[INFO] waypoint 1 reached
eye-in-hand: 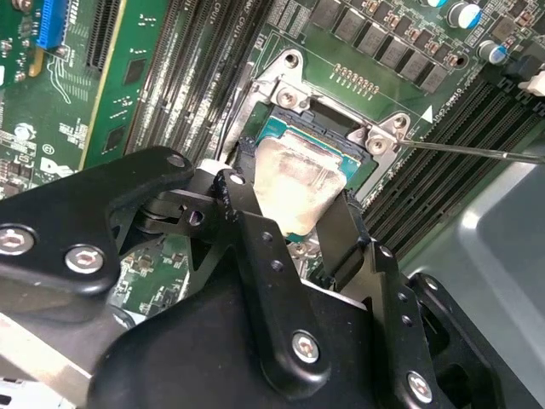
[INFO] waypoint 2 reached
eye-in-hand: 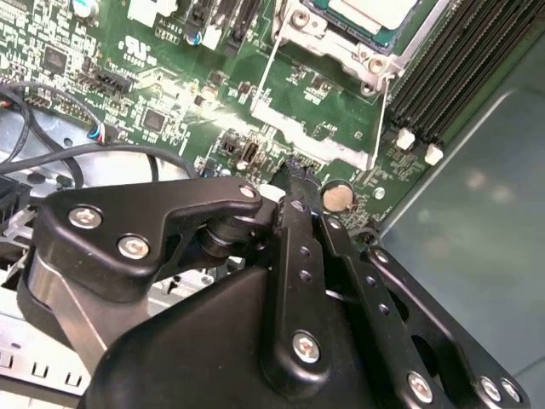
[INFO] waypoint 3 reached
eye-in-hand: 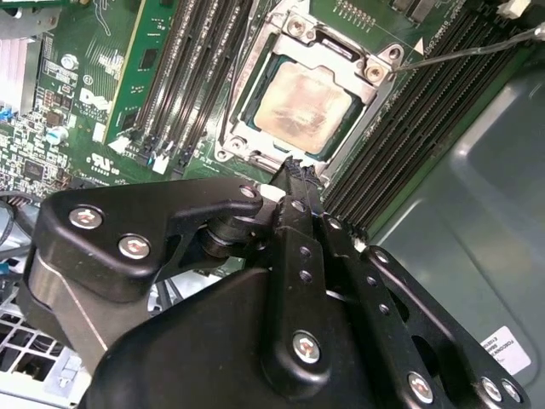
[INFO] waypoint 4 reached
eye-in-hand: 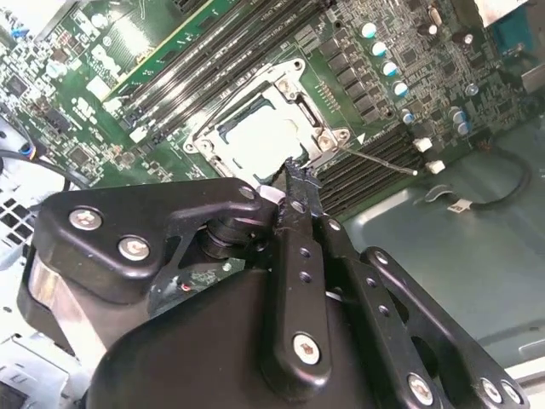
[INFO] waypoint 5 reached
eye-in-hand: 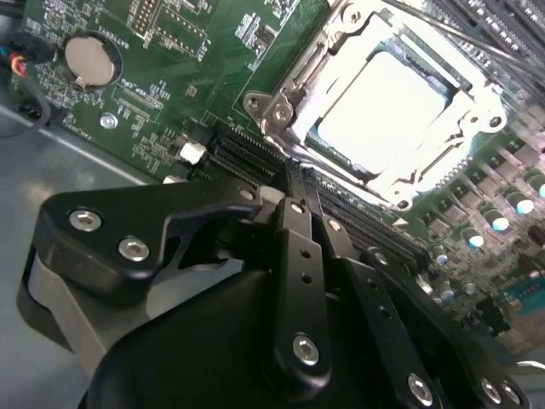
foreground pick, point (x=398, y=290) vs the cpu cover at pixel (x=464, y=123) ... point (x=398, y=290)
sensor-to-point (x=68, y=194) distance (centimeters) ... 7.5
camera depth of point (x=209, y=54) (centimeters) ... 14.0
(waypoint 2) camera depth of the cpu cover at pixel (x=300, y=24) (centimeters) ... 16.3
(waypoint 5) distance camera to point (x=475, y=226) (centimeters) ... 18.3
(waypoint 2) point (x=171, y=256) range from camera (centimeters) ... 9.5
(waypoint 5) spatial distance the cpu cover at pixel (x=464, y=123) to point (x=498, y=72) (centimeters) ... 2.3
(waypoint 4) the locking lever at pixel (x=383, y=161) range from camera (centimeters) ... 23.9
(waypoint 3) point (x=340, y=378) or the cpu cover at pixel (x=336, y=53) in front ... point (x=340, y=378)
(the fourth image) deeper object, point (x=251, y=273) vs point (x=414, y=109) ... point (x=414, y=109)
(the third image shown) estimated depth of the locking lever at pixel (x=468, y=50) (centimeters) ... 16.5
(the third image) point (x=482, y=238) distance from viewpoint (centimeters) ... 15.7
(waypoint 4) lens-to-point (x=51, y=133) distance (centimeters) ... 24.3
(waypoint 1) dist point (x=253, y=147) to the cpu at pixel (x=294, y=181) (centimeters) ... 2.2
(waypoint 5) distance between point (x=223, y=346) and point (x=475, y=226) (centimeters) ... 17.1
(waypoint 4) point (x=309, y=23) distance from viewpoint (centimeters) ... 19.7
